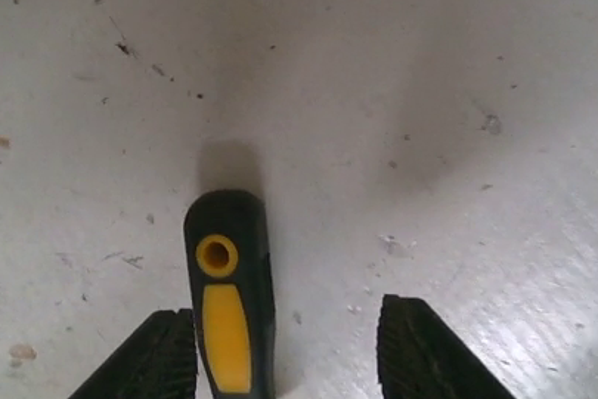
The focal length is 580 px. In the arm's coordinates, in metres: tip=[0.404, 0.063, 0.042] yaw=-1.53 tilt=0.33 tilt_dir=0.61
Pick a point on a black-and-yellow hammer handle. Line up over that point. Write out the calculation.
Black-and-yellow hammer handle: at (226, 231)
Going straight down, the gripper lands at: (299, 264)
Error right in the picture ~ -0.012 m
Error up in the picture ~ 0.013 m
Picture right, in the arm's axes = (cos(yaw), sin(yaw)) = (cos(-1.53), sin(-1.53)) = (0.041, -0.999)
Picture up, in the arm's axes = (-sin(yaw), cos(yaw)) = (0.999, 0.041)
Move = error right * picture right + error up * picture up = -0.012 * (0.041, -0.999) + 0.013 * (0.999, 0.041) = (0.012, 0.013) m
Target = tip + move = (0.404, 0.063) + (0.012, 0.013) = (0.416, 0.076) m
Distance to move = sqrt(0.012**2 + 0.013**2) = 0.018 m
Lined up before moving (within 0.02 m)? 0.018 < 0.02, so yes
